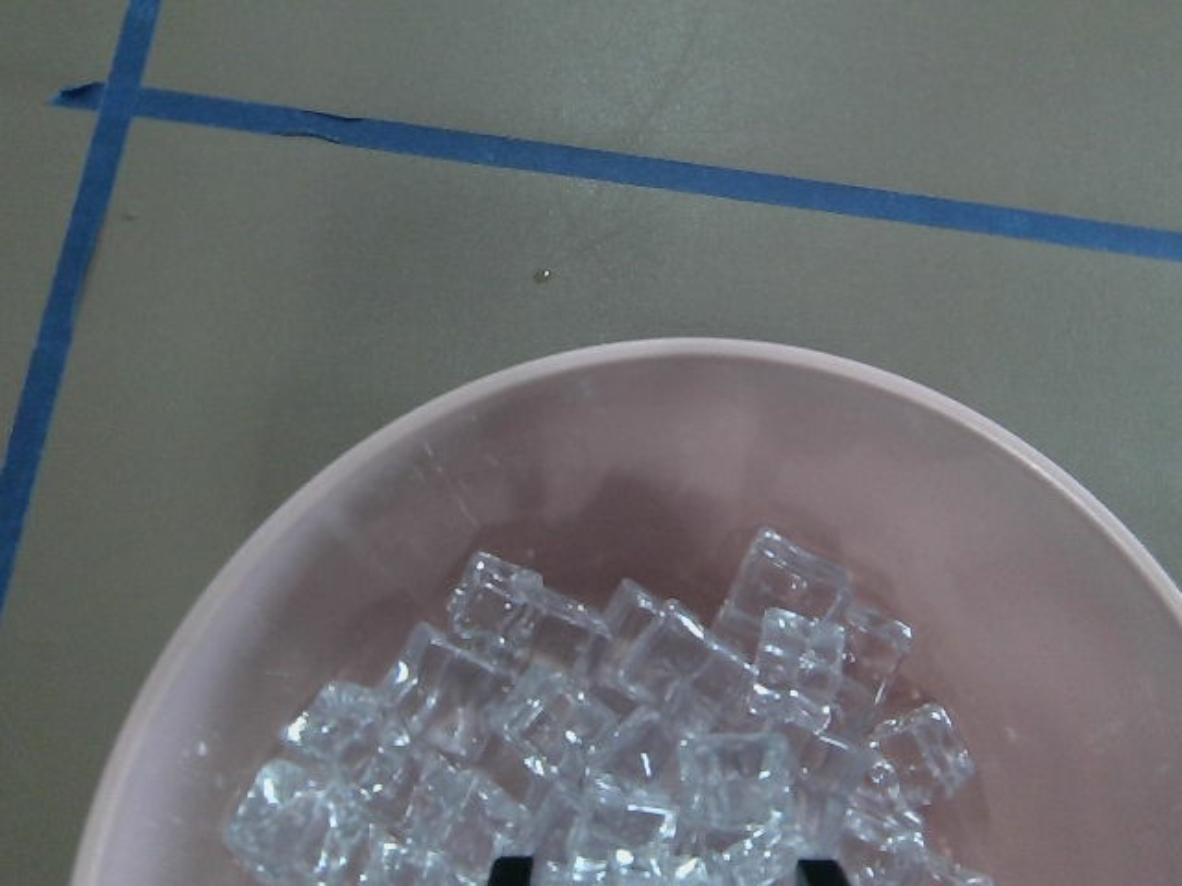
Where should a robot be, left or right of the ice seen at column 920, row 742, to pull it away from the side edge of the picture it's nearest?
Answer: Left.
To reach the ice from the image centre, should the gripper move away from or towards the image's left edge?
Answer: Away from.
